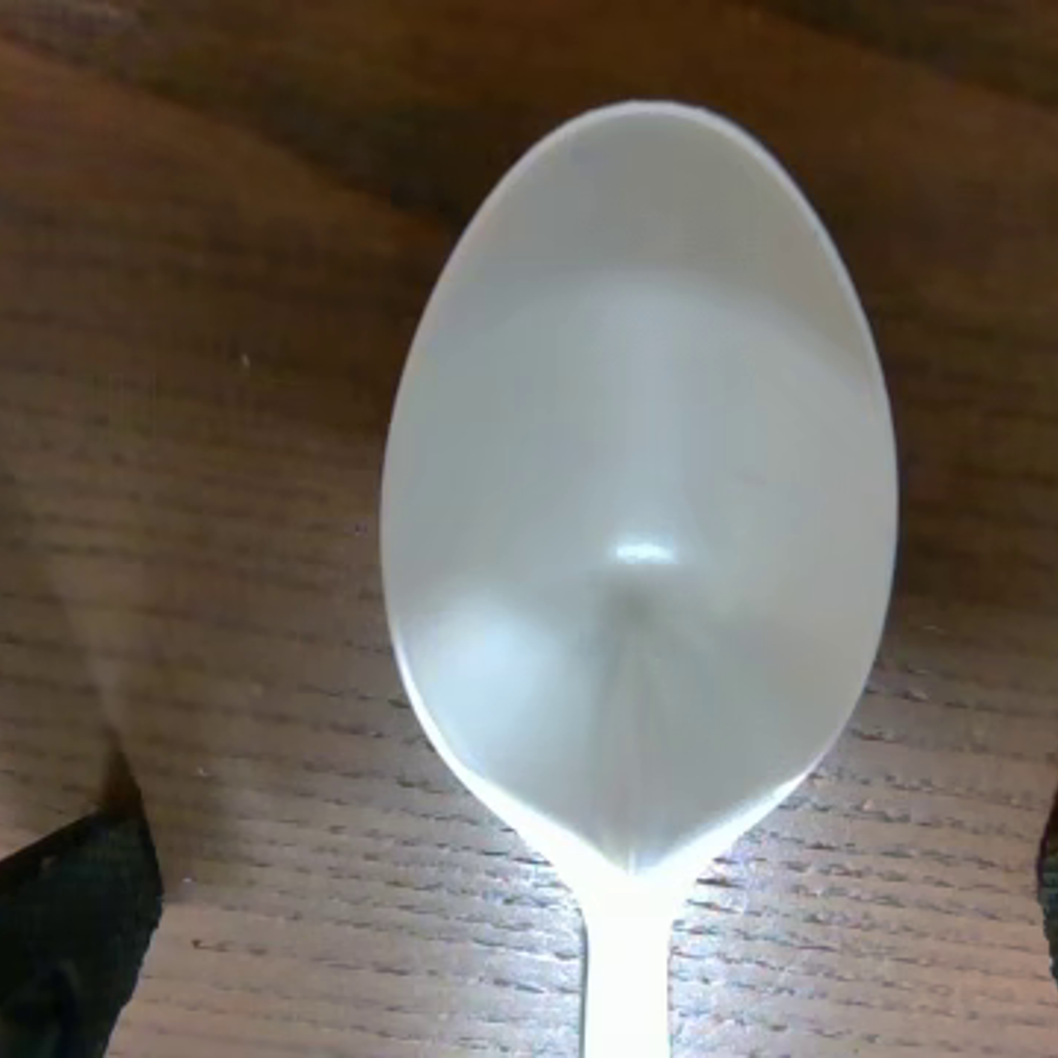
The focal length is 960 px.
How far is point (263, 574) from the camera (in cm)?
8.2
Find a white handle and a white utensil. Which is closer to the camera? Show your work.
White handle: at (627, 938), depth ~ 9.7 cm
White utensil: at (642, 474), depth ~ 6.9 cm
Comparison: 6.9 < 9.7
Answer: white utensil
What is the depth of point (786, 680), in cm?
7.5
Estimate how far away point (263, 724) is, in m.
0.09
